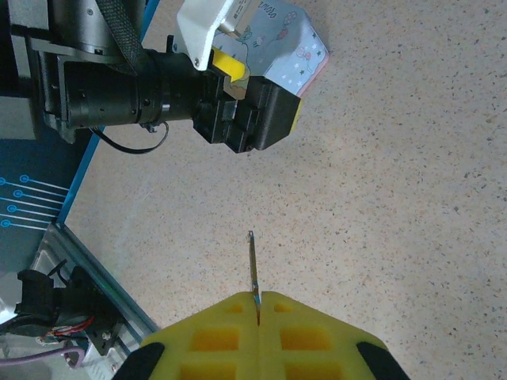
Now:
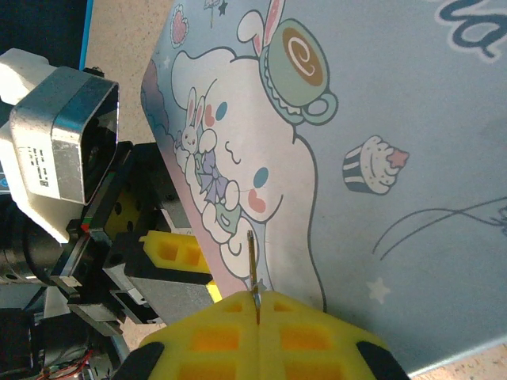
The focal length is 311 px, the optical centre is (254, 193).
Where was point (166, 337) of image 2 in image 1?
on the gripper
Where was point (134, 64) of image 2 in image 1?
hidden
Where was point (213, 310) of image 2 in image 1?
on the gripper
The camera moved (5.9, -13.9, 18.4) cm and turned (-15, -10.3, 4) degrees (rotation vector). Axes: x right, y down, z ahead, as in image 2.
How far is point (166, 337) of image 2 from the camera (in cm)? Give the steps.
Match in image 1: it moves with the camera, so can't triangulate
Estimated depth ≈ 6.6 cm
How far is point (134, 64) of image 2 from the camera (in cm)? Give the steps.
Match in image 1: hidden, so can't triangulate
Estimated depth ≈ 36.7 cm
